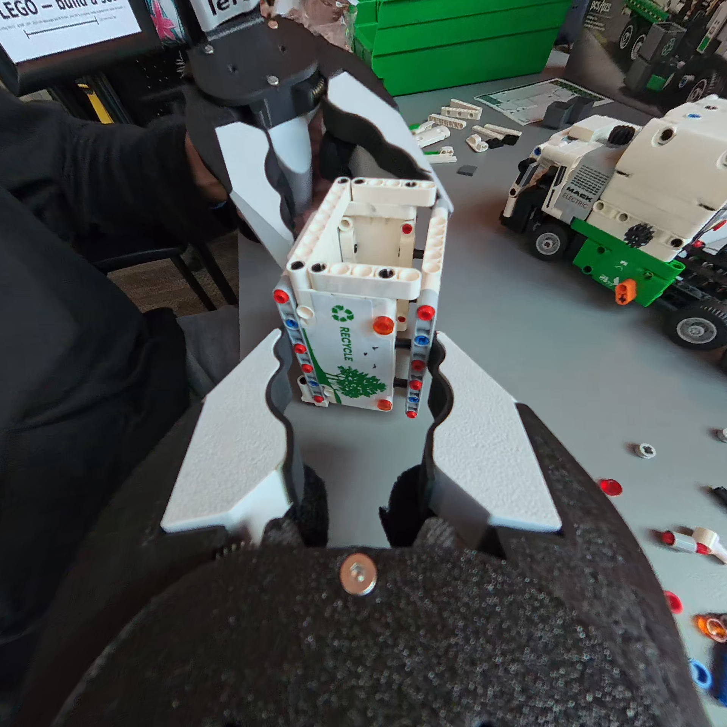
The depth of the surface at (198, 520) is 0.061 meters.
The camera is separated from the surface at (673, 421) by 0.174 meters.
The vector from the surface at (686, 601) to the surface at (469, 412) has a length of 0.146 meters.
The surface at (673, 421) lies at a distance from the surface at (437, 63) of about 0.558 meters.
The distance separating the surface at (198, 520) and the surface at (417, 570) is roughly 0.043 meters.
The surface at (686, 601) appears at a camera distance of 0.131 meters.
